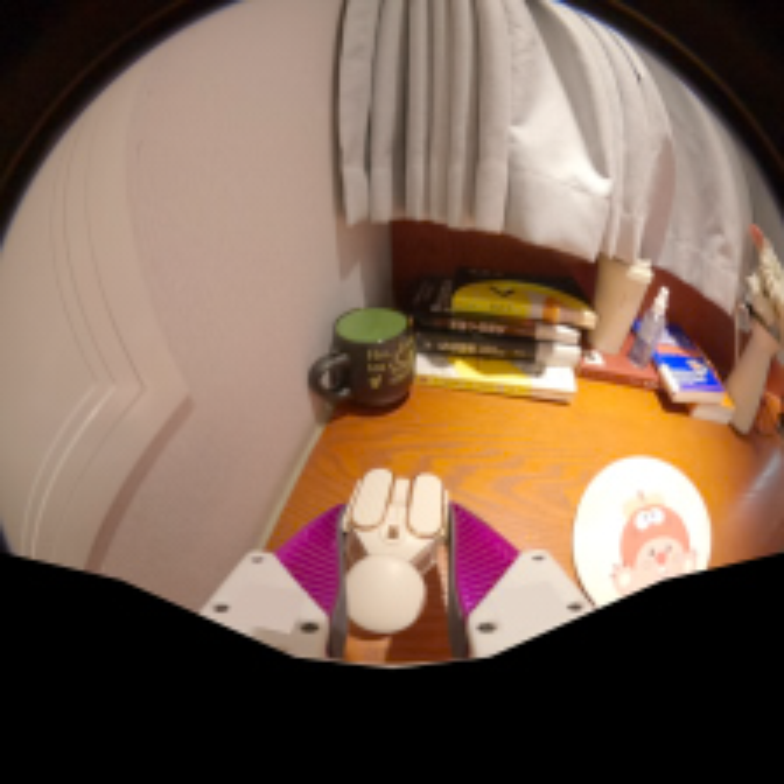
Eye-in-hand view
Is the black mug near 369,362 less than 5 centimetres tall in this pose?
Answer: nope
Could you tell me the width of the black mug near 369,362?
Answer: 9.2 centimetres
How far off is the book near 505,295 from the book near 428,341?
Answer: 12.6 centimetres
